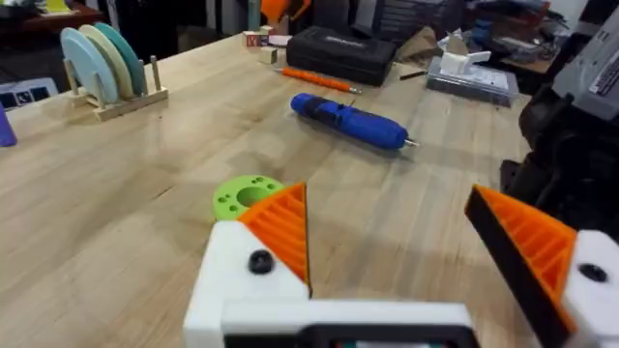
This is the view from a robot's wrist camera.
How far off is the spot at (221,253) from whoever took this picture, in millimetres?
135 millimetres

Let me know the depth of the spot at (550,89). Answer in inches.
14.5 inches

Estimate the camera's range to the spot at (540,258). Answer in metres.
0.153 metres

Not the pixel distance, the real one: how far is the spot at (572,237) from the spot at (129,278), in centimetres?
33.1 centimetres

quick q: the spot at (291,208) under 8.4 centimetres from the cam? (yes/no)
No

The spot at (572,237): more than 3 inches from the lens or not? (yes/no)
Yes

